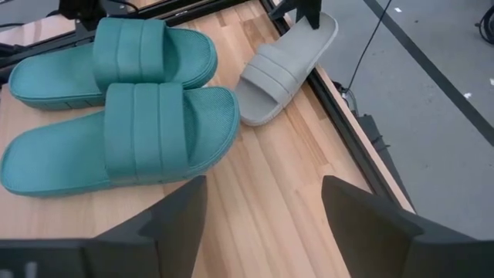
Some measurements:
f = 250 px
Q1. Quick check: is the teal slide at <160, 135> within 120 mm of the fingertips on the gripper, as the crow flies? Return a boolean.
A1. False

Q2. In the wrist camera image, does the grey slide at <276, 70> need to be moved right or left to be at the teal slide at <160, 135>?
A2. left

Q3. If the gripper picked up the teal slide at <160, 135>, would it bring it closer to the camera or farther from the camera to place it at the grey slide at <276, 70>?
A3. farther

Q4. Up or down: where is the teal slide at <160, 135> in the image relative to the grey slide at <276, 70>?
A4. down

